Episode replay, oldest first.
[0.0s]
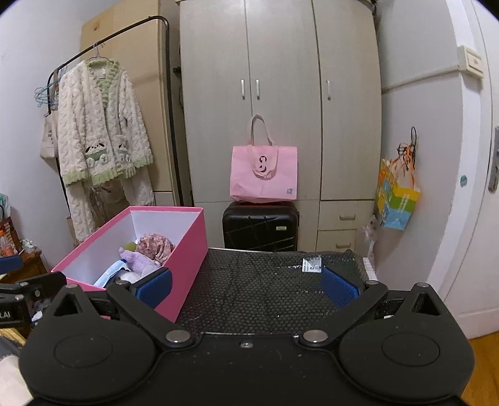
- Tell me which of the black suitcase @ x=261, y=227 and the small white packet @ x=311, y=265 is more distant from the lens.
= black suitcase
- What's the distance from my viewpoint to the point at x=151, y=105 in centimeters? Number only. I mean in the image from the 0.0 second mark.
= 118.3
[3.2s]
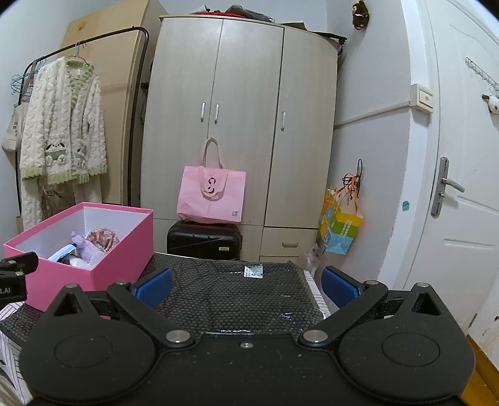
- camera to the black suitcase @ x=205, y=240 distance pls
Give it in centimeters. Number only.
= 106.4
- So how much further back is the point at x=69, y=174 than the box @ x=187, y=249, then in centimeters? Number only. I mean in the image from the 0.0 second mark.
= 38.1
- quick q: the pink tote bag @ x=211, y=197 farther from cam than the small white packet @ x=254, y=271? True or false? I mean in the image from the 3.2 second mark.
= true
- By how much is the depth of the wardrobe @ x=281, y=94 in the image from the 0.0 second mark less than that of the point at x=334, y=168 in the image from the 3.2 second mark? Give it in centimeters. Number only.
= 23.3
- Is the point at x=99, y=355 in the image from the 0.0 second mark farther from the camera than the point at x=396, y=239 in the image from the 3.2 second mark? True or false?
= false
